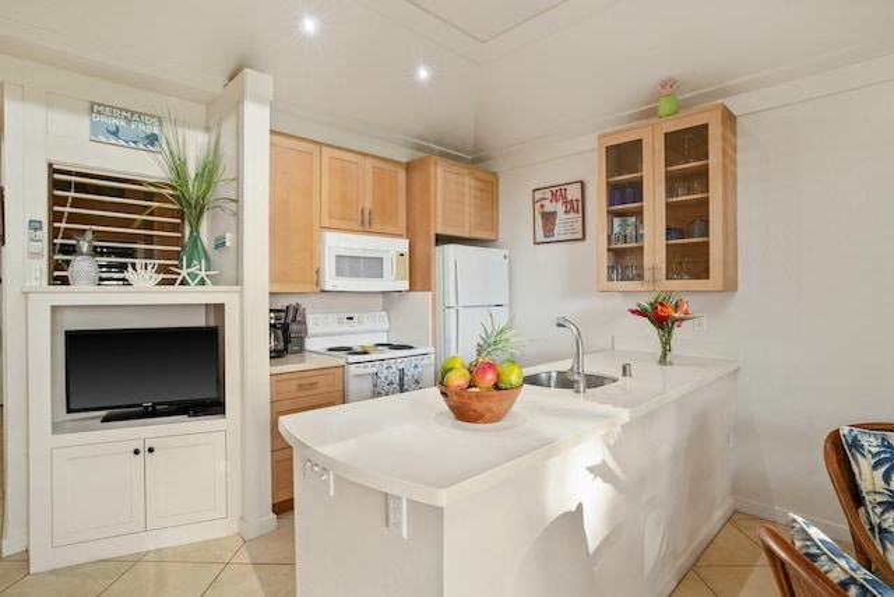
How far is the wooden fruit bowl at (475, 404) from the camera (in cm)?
149.8
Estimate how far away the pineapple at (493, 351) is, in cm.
160.9
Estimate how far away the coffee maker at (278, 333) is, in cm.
336.7
